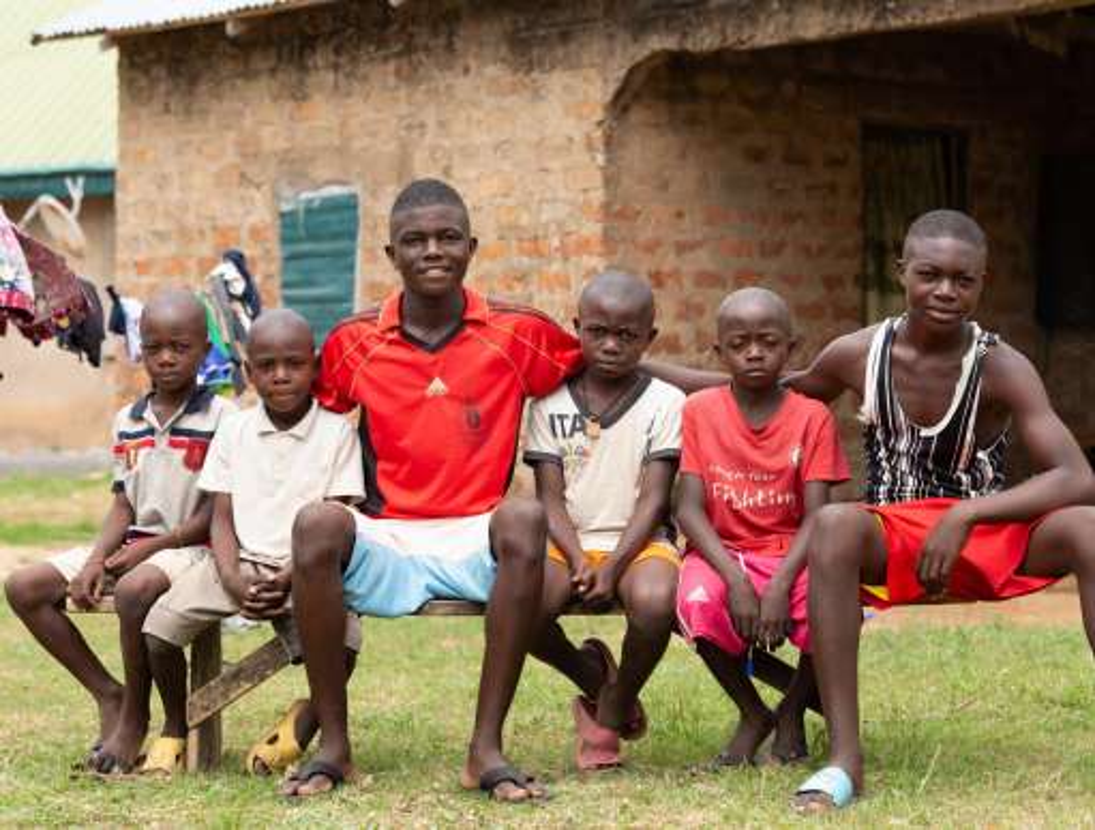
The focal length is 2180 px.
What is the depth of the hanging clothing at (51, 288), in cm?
724.2
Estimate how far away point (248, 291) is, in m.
10.188
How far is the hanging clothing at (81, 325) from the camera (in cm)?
831.6
